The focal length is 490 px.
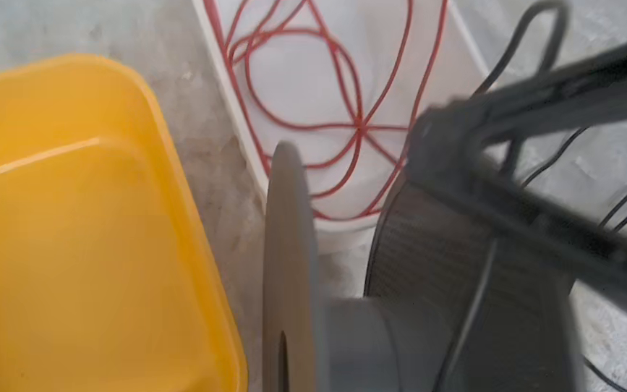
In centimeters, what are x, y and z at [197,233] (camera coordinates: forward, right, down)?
(26.3, -6.5, 2.0)

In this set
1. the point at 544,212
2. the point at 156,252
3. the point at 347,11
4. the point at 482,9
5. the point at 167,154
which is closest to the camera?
the point at 544,212

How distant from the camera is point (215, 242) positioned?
33.2cm

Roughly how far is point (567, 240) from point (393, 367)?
85mm

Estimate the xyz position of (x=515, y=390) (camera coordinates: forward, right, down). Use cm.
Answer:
(14.6, 6.1, 5.6)

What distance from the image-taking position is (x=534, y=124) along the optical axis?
0.383 feet

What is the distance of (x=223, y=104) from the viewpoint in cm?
38.4

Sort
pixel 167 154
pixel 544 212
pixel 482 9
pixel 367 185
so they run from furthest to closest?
pixel 482 9 > pixel 367 185 > pixel 167 154 > pixel 544 212

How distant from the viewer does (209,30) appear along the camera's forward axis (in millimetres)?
328

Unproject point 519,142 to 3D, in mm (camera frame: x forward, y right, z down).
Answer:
(126, 48, -10)

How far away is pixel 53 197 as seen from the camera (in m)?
0.323

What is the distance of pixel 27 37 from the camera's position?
38.7 centimetres

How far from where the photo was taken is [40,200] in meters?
0.320

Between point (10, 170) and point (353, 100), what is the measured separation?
25.3 centimetres

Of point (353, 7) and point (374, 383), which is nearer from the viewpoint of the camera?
point (374, 383)

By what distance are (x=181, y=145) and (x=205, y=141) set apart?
1.7cm

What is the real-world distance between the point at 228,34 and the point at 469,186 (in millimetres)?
328

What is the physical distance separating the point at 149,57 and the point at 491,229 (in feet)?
1.116

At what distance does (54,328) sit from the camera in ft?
0.933

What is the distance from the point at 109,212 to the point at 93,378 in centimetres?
10.6

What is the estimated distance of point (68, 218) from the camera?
12.52 inches

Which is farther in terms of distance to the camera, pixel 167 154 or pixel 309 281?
pixel 167 154

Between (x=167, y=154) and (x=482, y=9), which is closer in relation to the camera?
(x=167, y=154)
